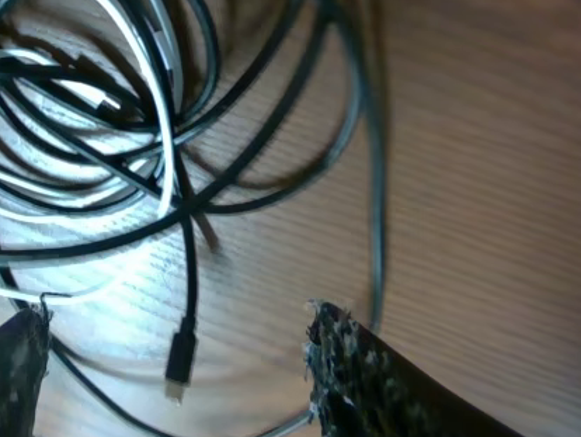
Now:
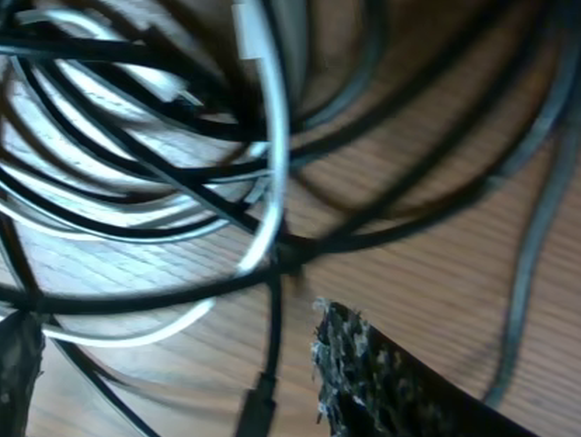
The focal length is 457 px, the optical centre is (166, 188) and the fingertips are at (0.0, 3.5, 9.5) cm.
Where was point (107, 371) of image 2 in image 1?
[71, 349]
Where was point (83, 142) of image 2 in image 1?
[38, 143]
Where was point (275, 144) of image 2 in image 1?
[162, 125]
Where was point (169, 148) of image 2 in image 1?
[101, 144]
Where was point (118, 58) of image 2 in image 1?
[55, 76]
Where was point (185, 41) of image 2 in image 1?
[105, 66]
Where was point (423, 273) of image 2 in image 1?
[302, 233]
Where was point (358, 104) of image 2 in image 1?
[212, 98]
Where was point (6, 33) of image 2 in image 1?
out of view
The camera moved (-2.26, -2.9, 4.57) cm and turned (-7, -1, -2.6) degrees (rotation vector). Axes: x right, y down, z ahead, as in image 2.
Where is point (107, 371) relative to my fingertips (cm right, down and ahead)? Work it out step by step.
In image 1: (71, 349)
Lens distortion: small
Without the rotation = (71, 349) rotated by (7, 1, 2.6) degrees = (77, 284)
Shift in y = 284 − 371 = -87 px
Pixels from centre = 284 − 188 = 96 px
Depth = (focal length × move down − pixels from centre × move ahead) / shift = (457 × (-2.9) − 96 × 4.57) / (-87) = (-1325.3 − 438.72) / (-87) = -1764.02 / (-87) = 20.3 cm
Right of the camera = (x − centre x) × depth / focal length = (107 − 166) × 20.3 / 457 = -2.6 cm
Down from the camera = (y − centre y) × depth / focal length = (371 − 188) × 20.3 / 457 = 8.1 cm
Offset = (right, down, depth) − fingertips = (-2.6, 8.1, 20.3) − (0.0, 3.5, 9.5) = (-2.6, 4.6, 10.8) cm
Between the fingers? no
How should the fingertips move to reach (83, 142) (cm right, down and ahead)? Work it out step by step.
In image 1: (38, 143)
Lens distortion: small
Without the rotation = (38, 143) rotated by (7, 1, 2.6) degrees = (48, 80)
Shift in y = 80 − 142 = -62 px
Pixels from centre = 80 − 188 = -108 px
Depth = (focal length × move down − pixels from centre × move ahead) / shift = (457 × (-2.9) − (-108) × 4.57) / (-62) = (-1325.3 − (-493.56)) / (-62) = -831.74 / (-62) = 13.4 cm
Right of the camera = (x − centre x) × depth / focal length = (83 − 166) × 13.4 / 457 = -2.4 cm
Down from the camera = (y − centre y) × depth / focal length = (142 − 188) × 13.4 / 457 = -1.3 cm
Offset = (right, down, depth) − fingertips = (-2.4, -1.3, 13.4) − (0.0, 3.5, 9.5) = (-2.4, -4.8, 3.9) cm
Between the fingers? no
